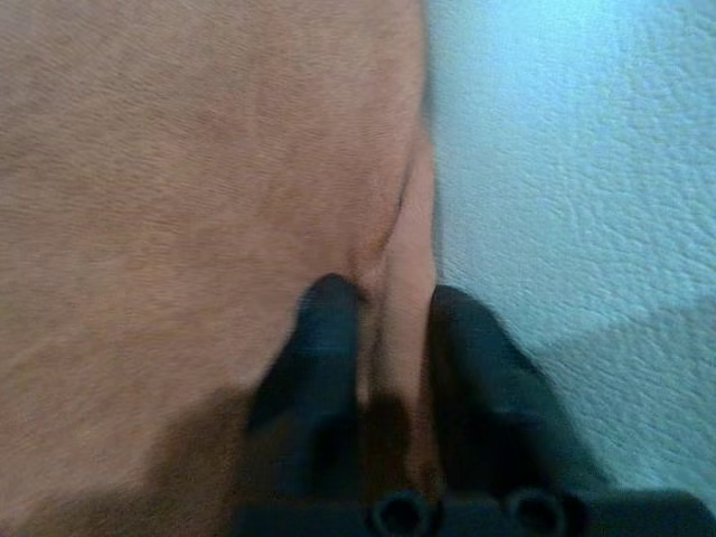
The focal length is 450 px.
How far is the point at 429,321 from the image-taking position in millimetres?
99

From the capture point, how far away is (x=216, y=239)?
10.2 cm

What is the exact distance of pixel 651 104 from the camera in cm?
7.8

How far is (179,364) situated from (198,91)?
61mm

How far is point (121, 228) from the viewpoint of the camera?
0.099m

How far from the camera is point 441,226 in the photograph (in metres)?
0.111

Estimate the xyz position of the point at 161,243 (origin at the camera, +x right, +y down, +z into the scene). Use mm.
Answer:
(-43, -5, 100)

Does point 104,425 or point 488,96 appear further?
point 488,96

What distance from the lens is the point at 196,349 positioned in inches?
3.75

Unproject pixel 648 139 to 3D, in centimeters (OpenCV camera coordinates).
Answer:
(5.0, -2.2, 7.8)

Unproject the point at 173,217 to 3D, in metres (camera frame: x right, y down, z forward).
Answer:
(-0.041, -0.010, 0.101)

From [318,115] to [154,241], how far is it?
4.7 cm

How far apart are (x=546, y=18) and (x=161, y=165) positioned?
91 millimetres

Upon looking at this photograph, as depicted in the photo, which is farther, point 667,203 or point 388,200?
point 388,200

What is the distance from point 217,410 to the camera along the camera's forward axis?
0.092 metres

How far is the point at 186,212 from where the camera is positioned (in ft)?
0.333

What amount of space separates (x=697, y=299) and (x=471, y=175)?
55mm

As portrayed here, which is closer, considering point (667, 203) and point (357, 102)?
point (667, 203)

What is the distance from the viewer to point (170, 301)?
9.7 cm

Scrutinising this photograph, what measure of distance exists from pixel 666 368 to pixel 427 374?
1.64 inches

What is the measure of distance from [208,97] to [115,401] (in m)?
0.068
